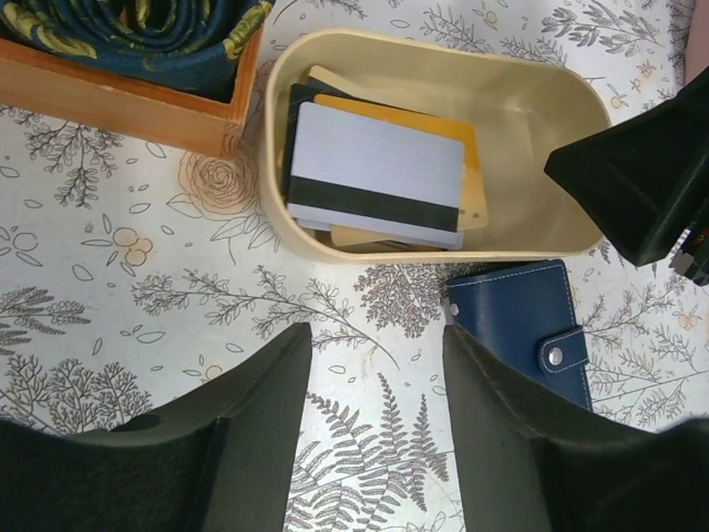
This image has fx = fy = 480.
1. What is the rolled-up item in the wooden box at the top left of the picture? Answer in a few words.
Rolled patterned fabric
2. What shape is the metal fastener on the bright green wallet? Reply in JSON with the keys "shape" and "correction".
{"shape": "round", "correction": "The wallet is dark blue, not bright green."}
3. Measure the gap from the fingertips to the beige oval dish at (x=567, y=105).
I estimate 19.4 centimeters.
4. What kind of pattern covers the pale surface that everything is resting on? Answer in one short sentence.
It has a botanical pattern of line-drawn leaves, ferns and flowers.
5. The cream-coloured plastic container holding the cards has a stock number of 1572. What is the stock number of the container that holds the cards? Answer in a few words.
Stock number 1572
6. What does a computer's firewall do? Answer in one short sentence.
It monitors network traffic and blocks connections that its rules don't allow.
